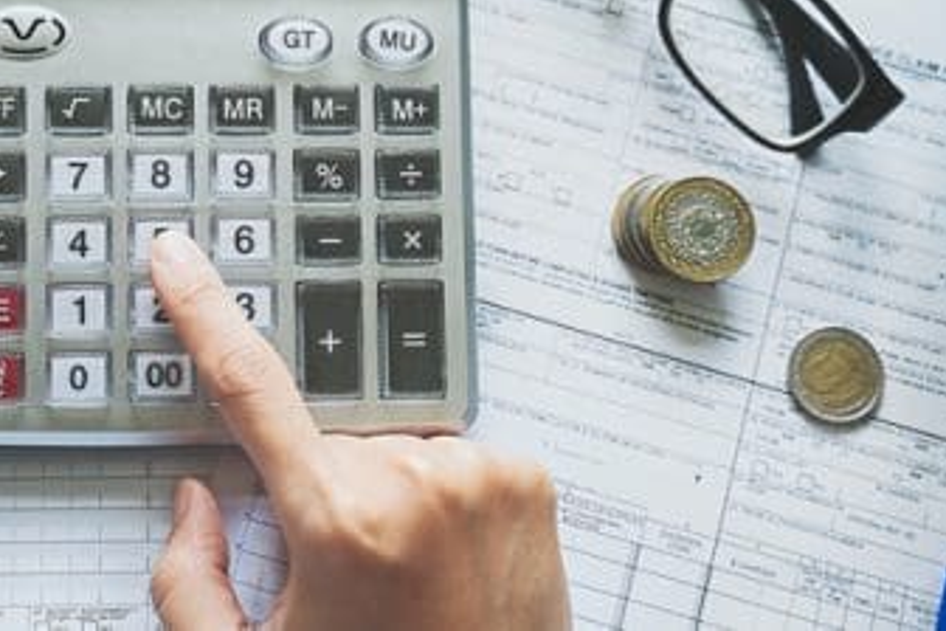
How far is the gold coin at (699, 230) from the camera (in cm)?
59.9
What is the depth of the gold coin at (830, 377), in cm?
61.0
